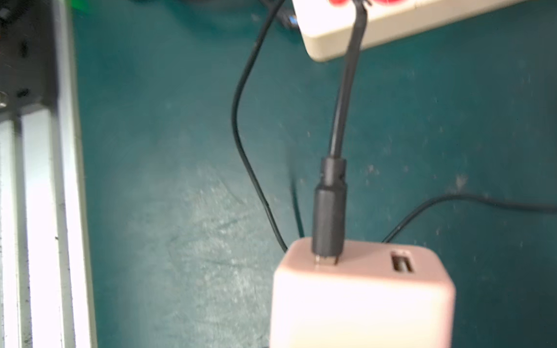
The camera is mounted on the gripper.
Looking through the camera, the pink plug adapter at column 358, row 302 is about 2.7 inches away.
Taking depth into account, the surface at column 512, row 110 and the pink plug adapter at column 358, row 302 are 8.3 inches apart.
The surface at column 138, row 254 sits 9.9 inches from the camera.
